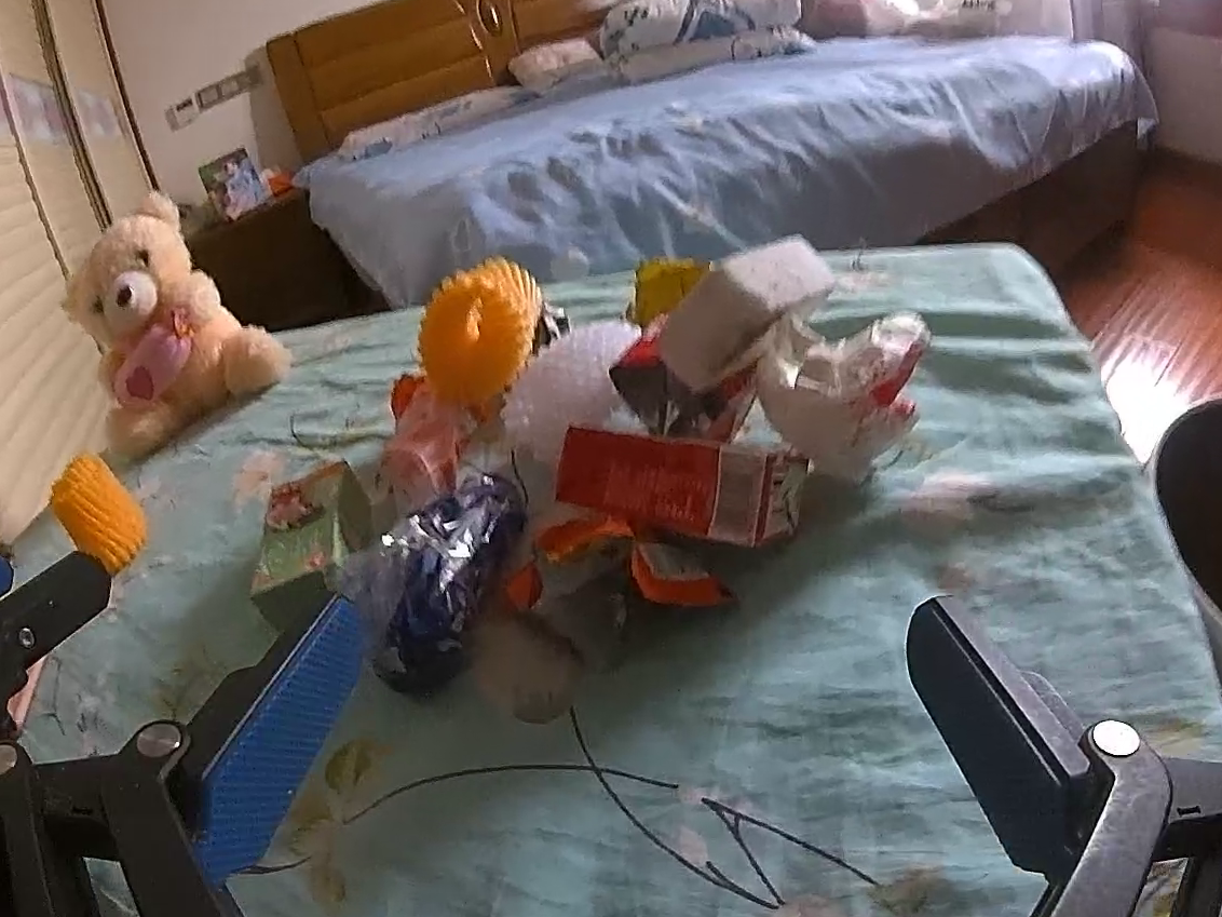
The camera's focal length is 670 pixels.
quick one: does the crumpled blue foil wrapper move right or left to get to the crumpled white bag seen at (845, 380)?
Right.
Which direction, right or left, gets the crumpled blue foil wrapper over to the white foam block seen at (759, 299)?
Right.
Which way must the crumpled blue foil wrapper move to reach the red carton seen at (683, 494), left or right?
Right.
